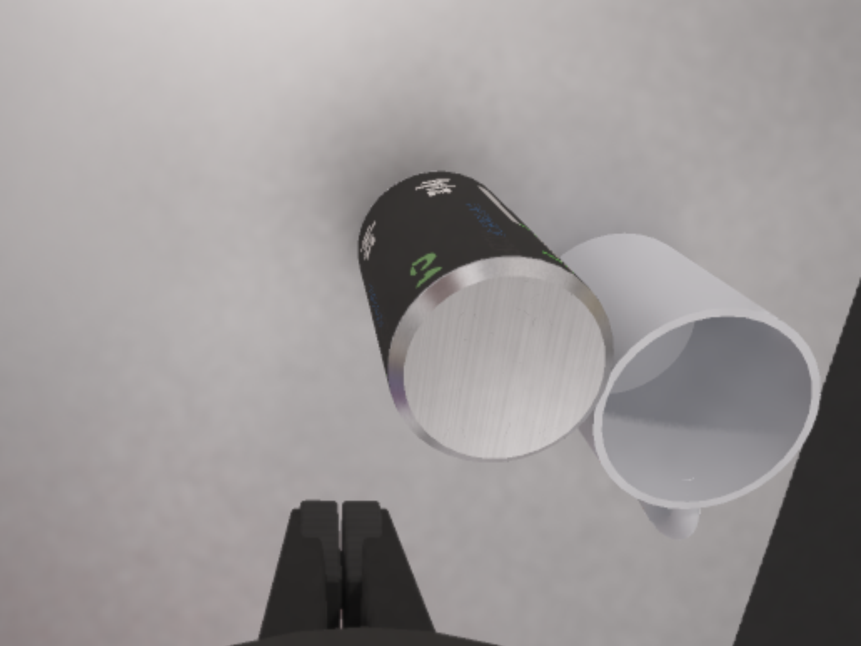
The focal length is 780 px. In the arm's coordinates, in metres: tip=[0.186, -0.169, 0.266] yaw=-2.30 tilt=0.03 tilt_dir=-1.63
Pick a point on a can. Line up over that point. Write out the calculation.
Can: pixel (479, 321)
Where the gripper would land: (311, 219)
Offset right in the image ≈ 0.043 m
Offset up in the image ≈ 0.004 m
Image right, in the arm's axes = (cos(yaw), sin(yaw)) = (cos(-2.30), sin(-2.30)) = (-0.666, -0.746)
Image up, in the arm's axes = (-sin(yaw), cos(yaw)) = (0.746, -0.666)
Move = offset right * image right + offset up * image up = 0.043 * (-0.666, -0.746) + 0.004 * (0.746, -0.666) = (-0.026, -0.035) m
Goal = tip + move = (0.186, -0.169) + (-0.026, -0.035) = (0.160, -0.204) m
Distance to move = sqrt((-0.026)^2 + (-0.035)^2) = 0.044 m
Lined up before the move (within 0.02 m)? 0.044 >= 0.02, so no
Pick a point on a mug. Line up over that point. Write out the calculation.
Mug: pixel (691, 383)
Where the gripper would land: (311, 219)
Offset right in the image ≈ 0.166 m
Offset up in the image ≈ -0.067 m
Image right, in the arm's axes = (cos(yaw), sin(yaw)) = (cos(-2.30), sin(-2.30)) = (-0.666, -0.746)
Image up, in the arm's axes = (-sin(yaw), cos(yaw)) = (0.746, -0.666)
Move = offset right * image right + offset up * image up = 0.166 * (-0.666, -0.746) + (-0.067) * (0.746, -0.666) = (-0.161, -0.079) m
Goal = tip + move = (0.186, -0.169) + (-0.161, -0.079) = (0.025, -0.248) m
Distance to move = sqrt((-0.161)^2 + (-0.079)^2) = 0.179 m
Lined up before the move (within 0.02 m)? 0.179 >= 0.02, so no
